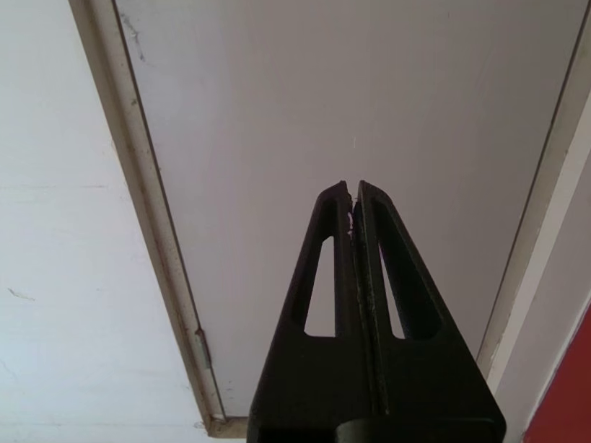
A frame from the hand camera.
If I'm looking through this camera, how far away is the spot at pixel (x=444, y=36), in m? Just the number. -> 0.502
Please tell me the depth of the spot at pixel (x=133, y=133) as seen from the camera. Use m. Just the number. -> 0.586
Need to know the nearer one: the spot at pixel (x=190, y=6) or the spot at pixel (x=514, y=373). -> spot at pixel (x=190, y=6)
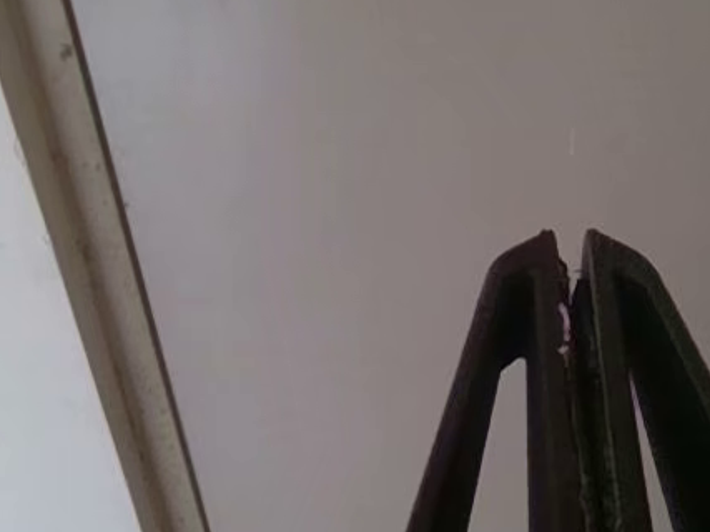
If I'm looking through this camera, how far away is the spot at pixel (x=634, y=167), in m? Just the number. -> 0.589
Please tell me the depth of the spot at pixel (x=408, y=83) as seen from the camera. Use m. Just the number. -> 0.574
Need to know the nearer one: the spot at pixel (x=376, y=429) or the spot at pixel (x=311, y=155). -> spot at pixel (x=311, y=155)
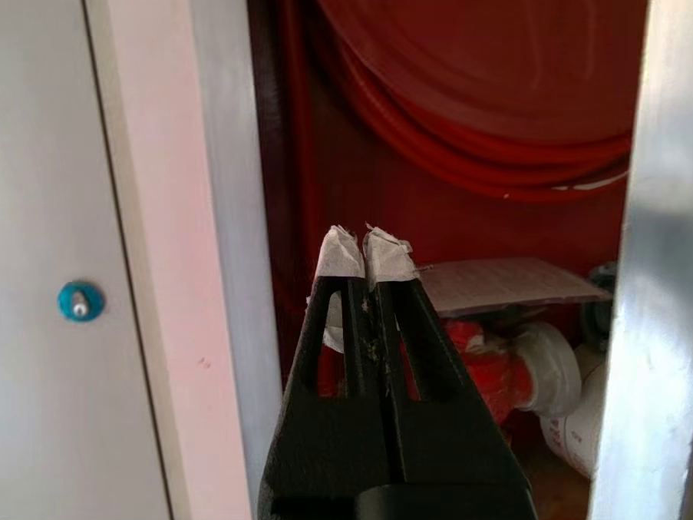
If I'm looking through this camera, how far away is the spot at pixel (x=40, y=324), in m? Just the number. -> 0.539
Please tell me the depth of the spot at pixel (x=51, y=64) as seen from the camera. Use m. Just the number. -> 0.488
Need to know the nearer one: the spot at pixel (x=524, y=431) or the spot at pixel (x=103, y=140). -> spot at pixel (x=103, y=140)
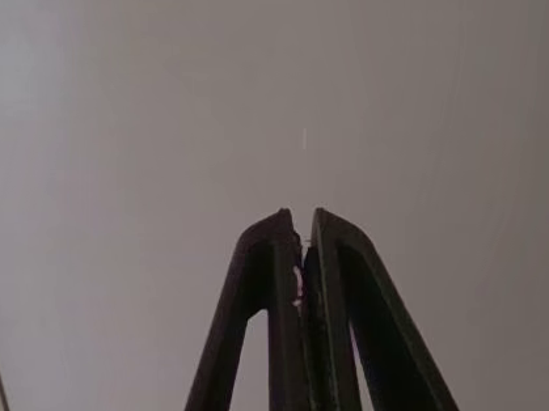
If I'm looking through this camera, how far away is the spot at pixel (x=188, y=334), in m? Just the number. -> 0.689
Please tell me the depth of the spot at pixel (x=174, y=309) as seen from the camera. Use m. Just the number. -> 0.675
